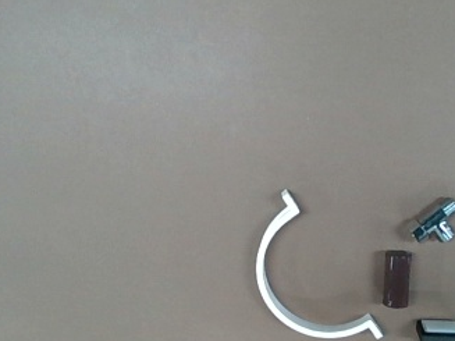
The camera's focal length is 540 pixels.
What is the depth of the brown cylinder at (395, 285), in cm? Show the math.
Real span ≈ 6.5 cm
Edge pixels: (394, 308), (399, 251)
Span in the image = sqrt((399 - 394)^2 + (308 - 251)^2) = 57 px
Distance from the camera = focal length * real span / span in the image = 540 * 6.5 / 57 = 61.6 cm
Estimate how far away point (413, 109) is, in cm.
58.6
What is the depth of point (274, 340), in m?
0.647
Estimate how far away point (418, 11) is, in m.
0.566
